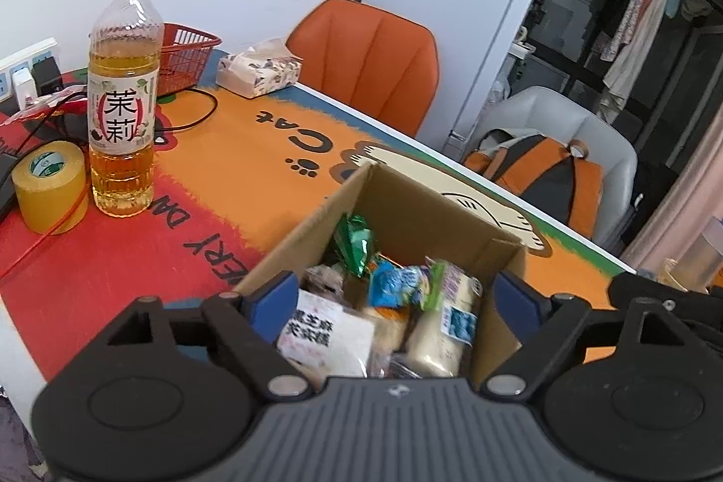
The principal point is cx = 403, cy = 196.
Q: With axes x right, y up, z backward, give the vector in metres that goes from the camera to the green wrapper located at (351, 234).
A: [-0.036, -0.037, -0.295]
